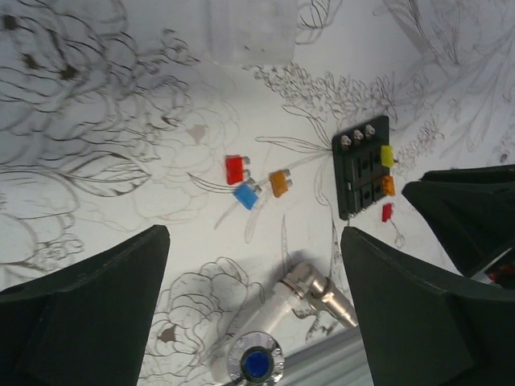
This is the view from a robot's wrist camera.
Measured at the fingertips, my distance to the yellow fuse at (387, 150) is 18.3 centimetres.
The lateral move that lines the hand up with the red blade fuse at (236, 172) is 0.9 centimetres left.
Along where the gripper points, the separation between its tips and the blue fuse at (245, 193) is 7.0 centimetres.
